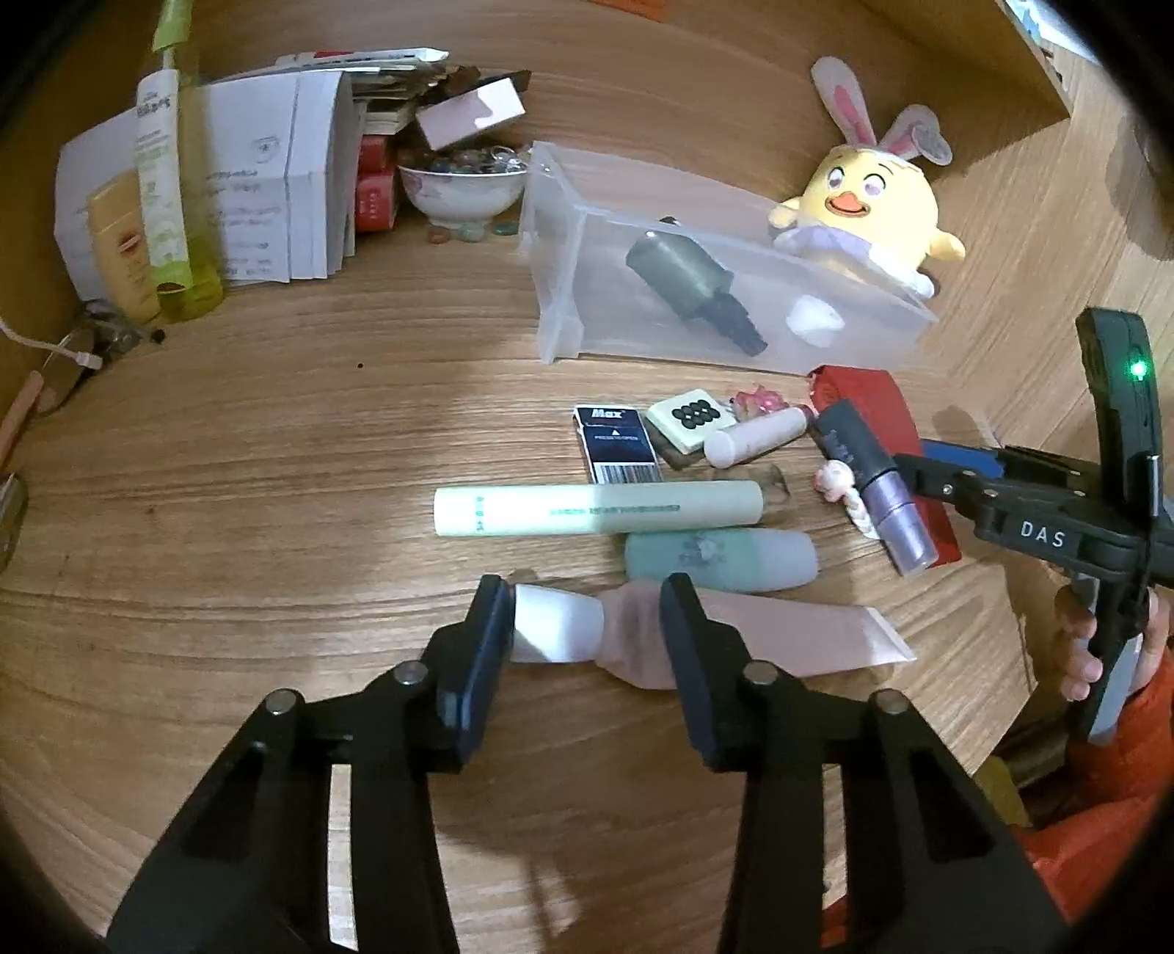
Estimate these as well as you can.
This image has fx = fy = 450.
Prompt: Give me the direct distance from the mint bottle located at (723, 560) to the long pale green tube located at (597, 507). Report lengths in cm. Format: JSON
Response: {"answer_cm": 4.5}

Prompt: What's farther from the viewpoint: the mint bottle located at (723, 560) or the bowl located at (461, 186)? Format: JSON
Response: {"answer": "bowl"}

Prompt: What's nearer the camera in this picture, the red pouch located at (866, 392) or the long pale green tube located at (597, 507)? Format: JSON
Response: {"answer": "long pale green tube"}

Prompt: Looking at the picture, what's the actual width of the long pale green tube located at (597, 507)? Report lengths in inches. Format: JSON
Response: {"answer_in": 0.6}

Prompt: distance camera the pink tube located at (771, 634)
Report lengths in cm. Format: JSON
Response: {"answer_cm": 12.8}

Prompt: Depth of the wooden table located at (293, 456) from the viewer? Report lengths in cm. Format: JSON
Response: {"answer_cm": 14.7}

